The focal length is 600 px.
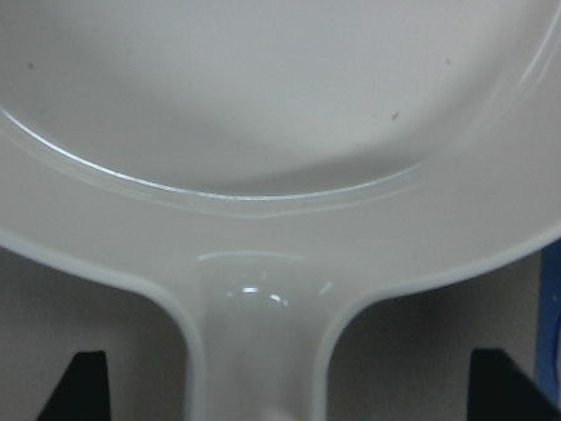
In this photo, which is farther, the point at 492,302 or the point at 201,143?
the point at 492,302

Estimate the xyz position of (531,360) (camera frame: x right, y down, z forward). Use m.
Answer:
(0.090, 0.054, 0.223)

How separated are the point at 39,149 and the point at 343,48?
0.323ft

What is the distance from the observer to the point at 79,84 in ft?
0.585

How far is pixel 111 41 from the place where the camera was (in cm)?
17.8

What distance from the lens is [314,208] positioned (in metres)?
0.192

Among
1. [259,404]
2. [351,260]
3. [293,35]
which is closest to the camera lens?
[259,404]

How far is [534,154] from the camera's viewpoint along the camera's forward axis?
17.6 centimetres

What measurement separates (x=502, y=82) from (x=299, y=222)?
0.081 meters

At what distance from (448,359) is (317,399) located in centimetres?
7.9

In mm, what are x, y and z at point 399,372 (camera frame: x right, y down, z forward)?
(42, 57, 215)

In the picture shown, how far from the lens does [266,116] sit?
18.9 centimetres

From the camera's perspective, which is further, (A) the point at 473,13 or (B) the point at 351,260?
(A) the point at 473,13

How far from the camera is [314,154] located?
0.635ft

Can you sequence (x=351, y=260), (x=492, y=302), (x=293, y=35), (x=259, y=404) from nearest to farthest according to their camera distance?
1. (x=259, y=404)
2. (x=351, y=260)
3. (x=293, y=35)
4. (x=492, y=302)

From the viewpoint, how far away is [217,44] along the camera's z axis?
184 mm

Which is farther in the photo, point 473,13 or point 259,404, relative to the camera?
point 473,13

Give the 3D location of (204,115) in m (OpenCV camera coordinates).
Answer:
(-0.024, -0.029, 0.186)

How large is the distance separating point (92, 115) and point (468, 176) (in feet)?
0.380

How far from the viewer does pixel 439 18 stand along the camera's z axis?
0.634 ft

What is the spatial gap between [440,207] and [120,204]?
94mm

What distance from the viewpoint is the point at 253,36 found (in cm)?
18.5

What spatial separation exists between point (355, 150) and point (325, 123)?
0.043 feet
